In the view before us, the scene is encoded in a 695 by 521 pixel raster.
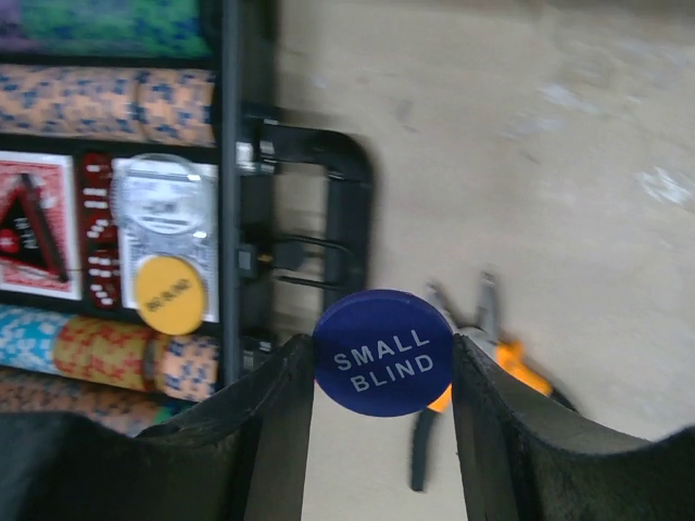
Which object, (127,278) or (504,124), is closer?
(504,124)

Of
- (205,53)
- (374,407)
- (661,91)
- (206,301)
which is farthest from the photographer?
(206,301)

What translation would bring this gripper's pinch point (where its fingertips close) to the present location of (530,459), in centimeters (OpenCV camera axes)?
(1.4, 0.0, -8.3)

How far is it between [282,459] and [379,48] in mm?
222

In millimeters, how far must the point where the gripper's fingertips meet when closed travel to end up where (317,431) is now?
184

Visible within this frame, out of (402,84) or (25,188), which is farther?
(25,188)

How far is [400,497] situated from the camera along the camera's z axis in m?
0.30

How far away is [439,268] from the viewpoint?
10.38 inches

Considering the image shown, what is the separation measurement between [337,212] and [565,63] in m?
0.14

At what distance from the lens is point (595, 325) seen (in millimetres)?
243

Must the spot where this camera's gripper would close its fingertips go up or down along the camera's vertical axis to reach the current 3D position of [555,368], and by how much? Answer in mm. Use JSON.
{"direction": "down", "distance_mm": 32}

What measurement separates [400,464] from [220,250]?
0.17 metres

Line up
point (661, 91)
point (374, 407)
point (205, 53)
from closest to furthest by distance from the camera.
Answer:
point (374, 407) → point (661, 91) → point (205, 53)

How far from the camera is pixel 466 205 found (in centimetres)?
25.3

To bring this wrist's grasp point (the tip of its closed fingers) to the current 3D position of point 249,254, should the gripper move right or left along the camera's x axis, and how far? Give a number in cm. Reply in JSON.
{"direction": "left", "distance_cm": 6.1}

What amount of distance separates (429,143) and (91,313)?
0.24 meters

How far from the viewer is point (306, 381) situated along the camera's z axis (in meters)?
0.12

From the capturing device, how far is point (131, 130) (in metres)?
0.26

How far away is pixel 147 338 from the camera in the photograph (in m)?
0.29

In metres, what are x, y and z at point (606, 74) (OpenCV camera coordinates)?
(0.128, -0.092, 0.221)

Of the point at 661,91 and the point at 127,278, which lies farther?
the point at 127,278

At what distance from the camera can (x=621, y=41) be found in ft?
0.71

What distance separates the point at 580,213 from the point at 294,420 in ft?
0.64

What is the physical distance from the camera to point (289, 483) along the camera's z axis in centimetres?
10.2

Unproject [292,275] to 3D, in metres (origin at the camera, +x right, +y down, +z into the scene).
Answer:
(-0.031, 0.009, 0.276)

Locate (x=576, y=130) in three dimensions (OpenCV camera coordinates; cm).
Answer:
(11.6, -6.6, 23.0)

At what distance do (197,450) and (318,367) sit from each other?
0.306ft
